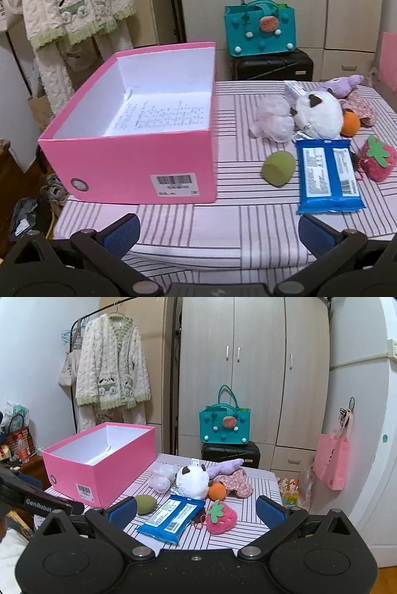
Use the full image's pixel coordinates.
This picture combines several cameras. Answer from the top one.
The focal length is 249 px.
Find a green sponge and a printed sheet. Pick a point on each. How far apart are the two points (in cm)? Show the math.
Green sponge: pixel (278, 169), depth ≈ 29.5 cm
Printed sheet: pixel (160, 114), depth ≈ 45.2 cm
Gap across the image ≈ 20.3 cm
Depth gap = 45.2 - 29.5 = 15.7 cm
Straight-line distance = sqrt(gap across the image^2 + depth gap^2) = sqrt(20.3^2 + 15.7^2) = 25.7 cm
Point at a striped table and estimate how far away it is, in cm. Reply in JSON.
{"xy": [247, 225], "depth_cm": 27.4}
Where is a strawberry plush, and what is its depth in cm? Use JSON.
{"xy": [378, 159], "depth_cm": 29.2}
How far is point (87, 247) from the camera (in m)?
0.082
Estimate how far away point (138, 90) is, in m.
0.502
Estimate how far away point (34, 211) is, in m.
0.724
